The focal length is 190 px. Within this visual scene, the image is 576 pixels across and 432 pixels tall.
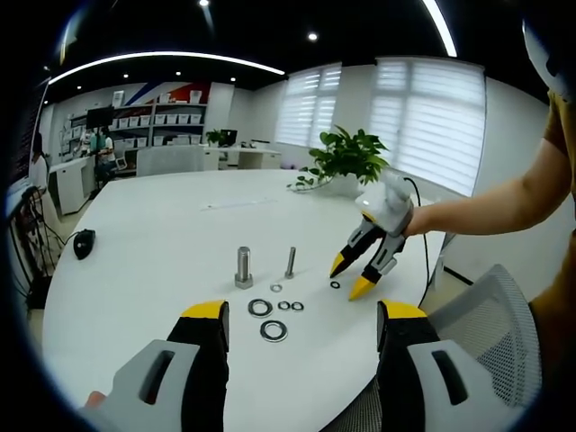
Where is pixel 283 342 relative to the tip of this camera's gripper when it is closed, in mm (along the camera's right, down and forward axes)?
(-20, 95, 91)

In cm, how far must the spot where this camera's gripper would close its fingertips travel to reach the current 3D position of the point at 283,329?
14.1

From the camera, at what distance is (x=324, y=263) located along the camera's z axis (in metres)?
0.39

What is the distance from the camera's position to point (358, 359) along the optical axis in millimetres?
191

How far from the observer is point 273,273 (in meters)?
0.33

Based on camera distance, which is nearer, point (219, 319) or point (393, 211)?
point (219, 319)

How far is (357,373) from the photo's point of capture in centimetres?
17.0

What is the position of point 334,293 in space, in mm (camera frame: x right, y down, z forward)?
(66, 125, 308)

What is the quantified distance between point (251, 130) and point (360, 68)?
298.9cm

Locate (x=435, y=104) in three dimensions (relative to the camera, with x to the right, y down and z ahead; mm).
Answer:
(1587, -1329, 1426)

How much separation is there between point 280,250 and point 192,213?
0.29 metres

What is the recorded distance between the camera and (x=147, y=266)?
0.26 meters

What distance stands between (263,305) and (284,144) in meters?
3.43

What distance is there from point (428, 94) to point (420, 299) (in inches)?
93.57

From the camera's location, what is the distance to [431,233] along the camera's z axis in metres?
0.70

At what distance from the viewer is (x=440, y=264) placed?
2.669 ft

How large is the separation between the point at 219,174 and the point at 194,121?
10.308 ft

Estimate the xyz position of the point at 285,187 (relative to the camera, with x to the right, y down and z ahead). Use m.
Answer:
(-0.051, -0.169, 0.946)

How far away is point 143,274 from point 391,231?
401 millimetres

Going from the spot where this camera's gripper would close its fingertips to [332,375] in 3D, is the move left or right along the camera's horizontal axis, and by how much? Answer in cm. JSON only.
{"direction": "right", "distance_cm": 4.0}

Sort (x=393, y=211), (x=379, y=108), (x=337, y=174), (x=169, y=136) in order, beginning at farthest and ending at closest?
(x=169, y=136)
(x=379, y=108)
(x=337, y=174)
(x=393, y=211)

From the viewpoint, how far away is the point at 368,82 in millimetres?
1981

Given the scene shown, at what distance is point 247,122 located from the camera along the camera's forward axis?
416.1 centimetres

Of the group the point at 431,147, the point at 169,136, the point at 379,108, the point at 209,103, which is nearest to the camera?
the point at 431,147

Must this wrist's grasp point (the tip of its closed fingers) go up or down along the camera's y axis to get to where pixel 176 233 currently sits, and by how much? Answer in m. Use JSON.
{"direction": "up", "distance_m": 0.030}

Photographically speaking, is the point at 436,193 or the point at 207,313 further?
the point at 436,193
